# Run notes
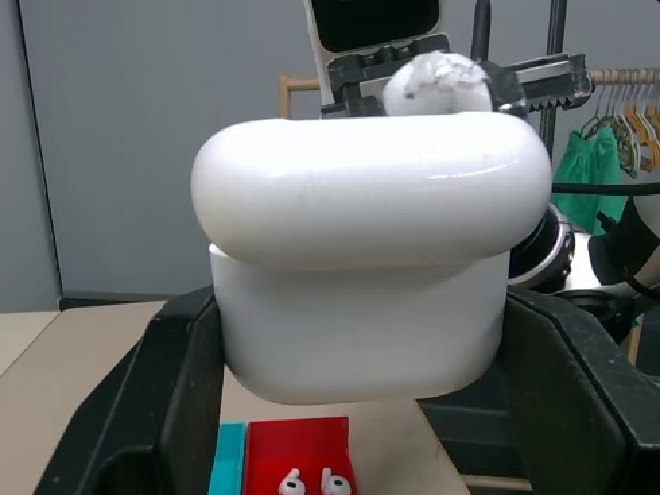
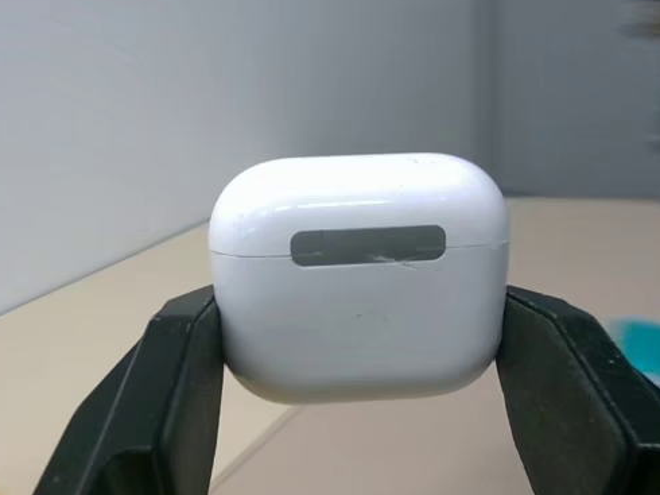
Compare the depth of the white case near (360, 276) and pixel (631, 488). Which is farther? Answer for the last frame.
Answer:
The white case near (360, 276).
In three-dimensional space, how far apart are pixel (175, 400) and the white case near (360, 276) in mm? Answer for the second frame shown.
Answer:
Estimated: 34 mm.
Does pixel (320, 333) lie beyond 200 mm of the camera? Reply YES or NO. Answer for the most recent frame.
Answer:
NO.
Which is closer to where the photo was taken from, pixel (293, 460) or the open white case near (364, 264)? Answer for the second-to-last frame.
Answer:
The open white case near (364, 264) is closer to the camera.
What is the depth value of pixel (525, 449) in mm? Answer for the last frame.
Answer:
83 mm or so.
